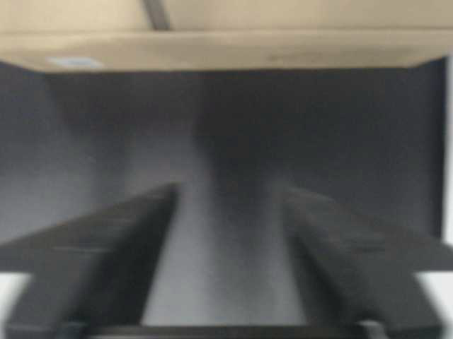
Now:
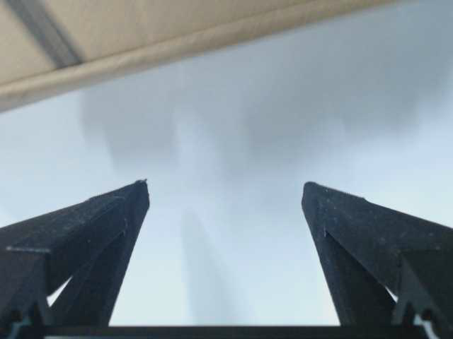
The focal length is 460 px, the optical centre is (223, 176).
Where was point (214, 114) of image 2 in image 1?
out of view
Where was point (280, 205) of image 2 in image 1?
out of view
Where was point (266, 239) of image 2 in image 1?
out of view
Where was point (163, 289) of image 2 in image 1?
out of view
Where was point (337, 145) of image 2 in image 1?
out of view
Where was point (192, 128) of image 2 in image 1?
out of view
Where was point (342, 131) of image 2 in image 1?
out of view
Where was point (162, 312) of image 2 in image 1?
out of view
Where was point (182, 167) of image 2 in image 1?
out of view
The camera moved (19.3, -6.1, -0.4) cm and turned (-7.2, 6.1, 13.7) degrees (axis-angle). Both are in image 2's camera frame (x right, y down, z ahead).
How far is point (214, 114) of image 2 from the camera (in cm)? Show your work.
Match in image 1: out of view, so can't triangulate
Depth ~ 26.2 cm
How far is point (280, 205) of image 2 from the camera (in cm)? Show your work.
Match in image 1: out of view, so can't triangulate
Depth ~ 28.0 cm
